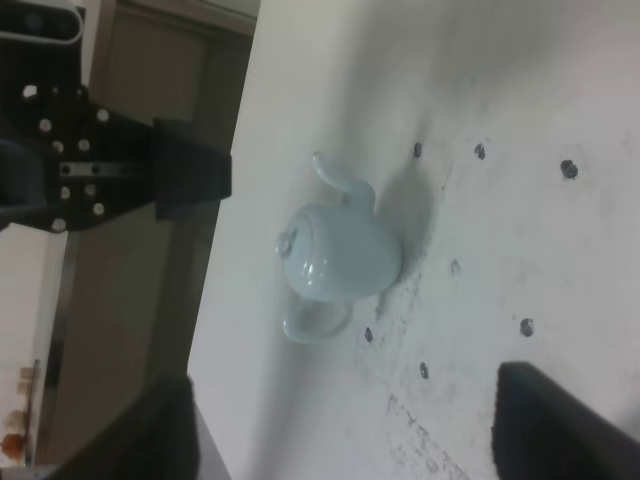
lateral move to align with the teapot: 0.015 m to the right
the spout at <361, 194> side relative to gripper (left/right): right
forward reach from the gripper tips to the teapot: 0.243 m
